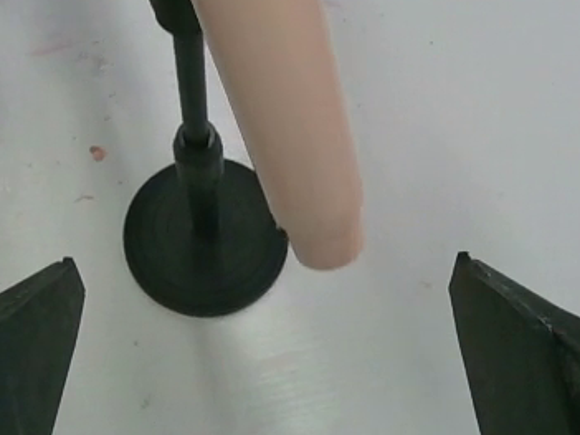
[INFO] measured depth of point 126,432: 0.395 m
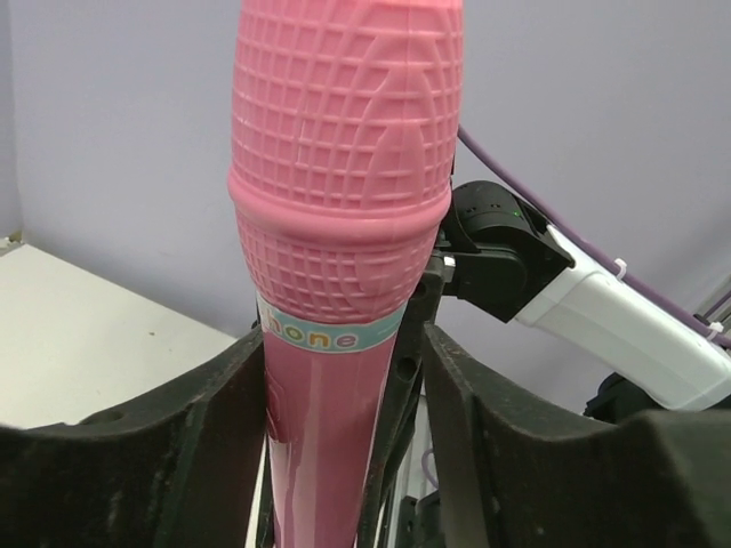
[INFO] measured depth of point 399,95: 0.077 m
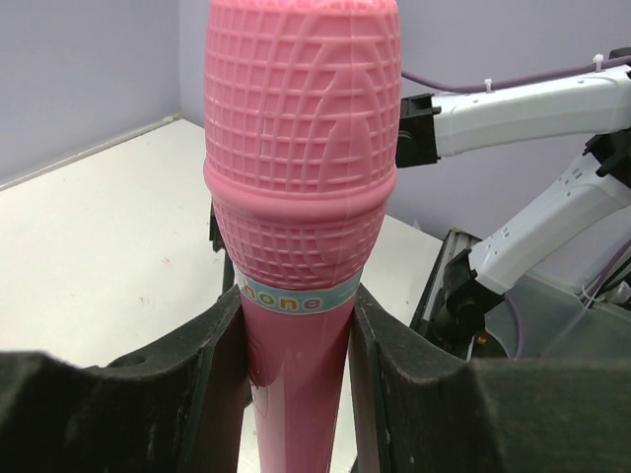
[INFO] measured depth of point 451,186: 0.812 m
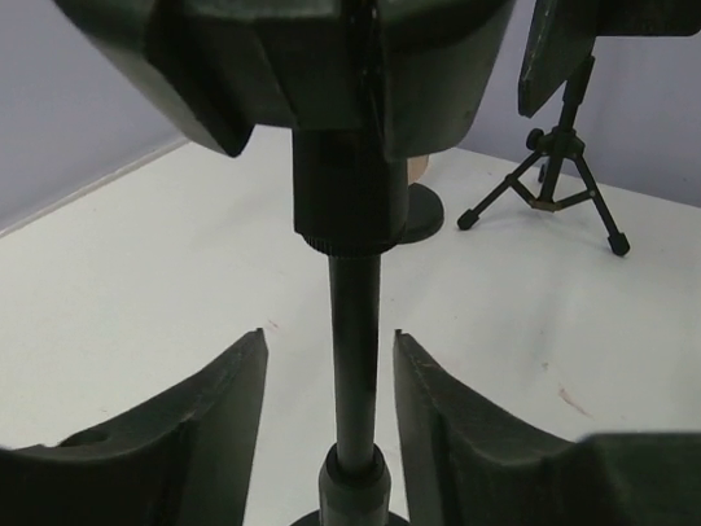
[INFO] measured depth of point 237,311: 0.429 m
